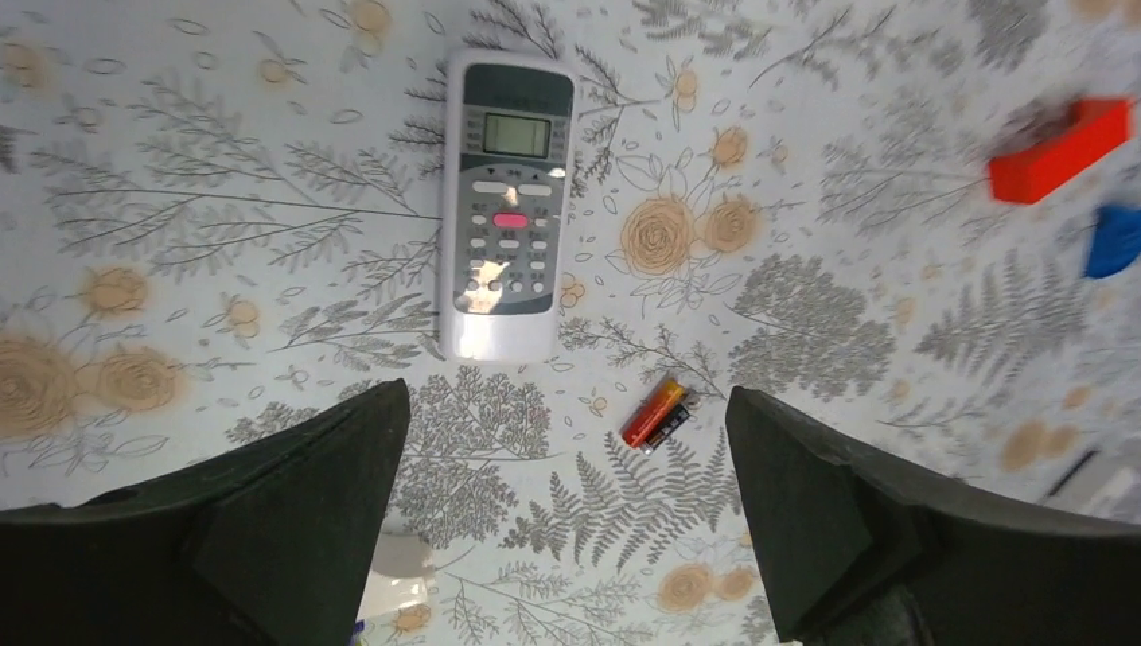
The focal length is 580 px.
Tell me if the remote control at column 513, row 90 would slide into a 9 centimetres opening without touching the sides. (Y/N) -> Y
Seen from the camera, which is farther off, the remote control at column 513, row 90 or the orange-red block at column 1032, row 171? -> the orange-red block
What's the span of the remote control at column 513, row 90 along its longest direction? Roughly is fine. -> ~13 centimetres
